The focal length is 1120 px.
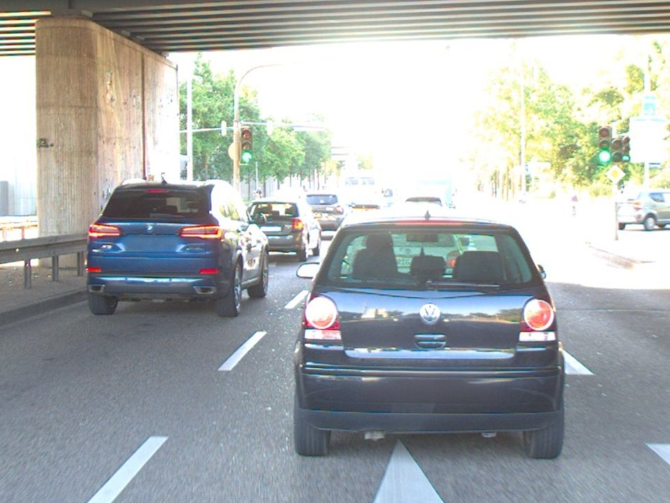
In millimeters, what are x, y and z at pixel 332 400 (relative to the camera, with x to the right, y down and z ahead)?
(-14, 771, 6149)

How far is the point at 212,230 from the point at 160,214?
0.66 m

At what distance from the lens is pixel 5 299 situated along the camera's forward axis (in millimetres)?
15476

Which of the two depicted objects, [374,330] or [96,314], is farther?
[96,314]

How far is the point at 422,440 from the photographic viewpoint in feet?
20.0

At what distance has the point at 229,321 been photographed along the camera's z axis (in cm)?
1438

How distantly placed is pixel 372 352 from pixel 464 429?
2.09 feet

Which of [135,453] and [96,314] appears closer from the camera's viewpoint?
[135,453]

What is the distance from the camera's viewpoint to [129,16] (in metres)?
23.6

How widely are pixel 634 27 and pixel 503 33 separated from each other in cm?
311

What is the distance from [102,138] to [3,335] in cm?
1075

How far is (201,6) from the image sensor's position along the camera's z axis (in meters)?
22.5

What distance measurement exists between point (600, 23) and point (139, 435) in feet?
67.4

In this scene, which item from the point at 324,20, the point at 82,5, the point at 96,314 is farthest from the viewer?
the point at 324,20

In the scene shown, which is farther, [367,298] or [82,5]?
[82,5]

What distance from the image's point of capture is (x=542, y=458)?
6.37 metres

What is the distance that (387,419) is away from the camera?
6.02 metres

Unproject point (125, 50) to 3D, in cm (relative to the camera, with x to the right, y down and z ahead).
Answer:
(-465, -423, 2476)

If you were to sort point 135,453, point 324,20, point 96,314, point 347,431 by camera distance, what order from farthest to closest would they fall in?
point 324,20 → point 96,314 → point 135,453 → point 347,431

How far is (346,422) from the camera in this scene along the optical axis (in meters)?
6.06

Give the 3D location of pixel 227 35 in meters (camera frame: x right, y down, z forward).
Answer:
(-2.65, -5.05, 27.44)

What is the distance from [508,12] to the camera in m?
23.8

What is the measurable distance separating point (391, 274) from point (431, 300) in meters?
0.27
